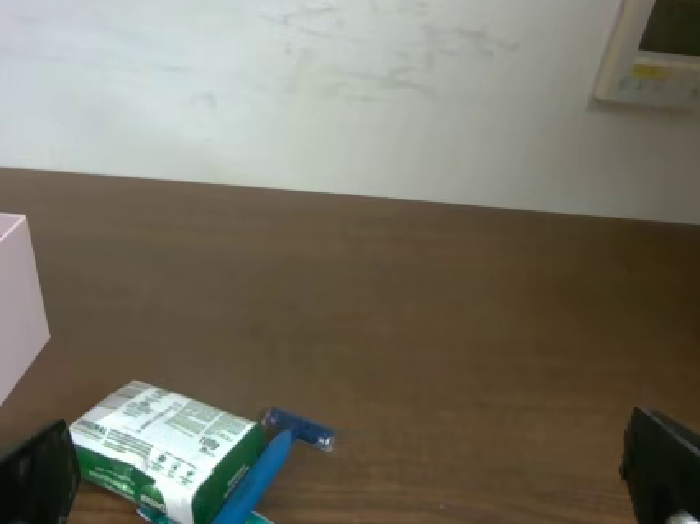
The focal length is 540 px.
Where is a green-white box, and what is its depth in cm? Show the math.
Location: (168, 450)
Edges: (135, 501), (186, 398)
Apparent span = √((186 - 135)² + (501 - 398)²) = 115 px
Real span ≈ 5.4 cm
Depth = focal length · real span / apparent span = 540 · 5.4 / 115 = 25.4 cm
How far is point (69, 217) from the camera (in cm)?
51.2
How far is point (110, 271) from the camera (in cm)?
43.8
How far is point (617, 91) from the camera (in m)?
0.57
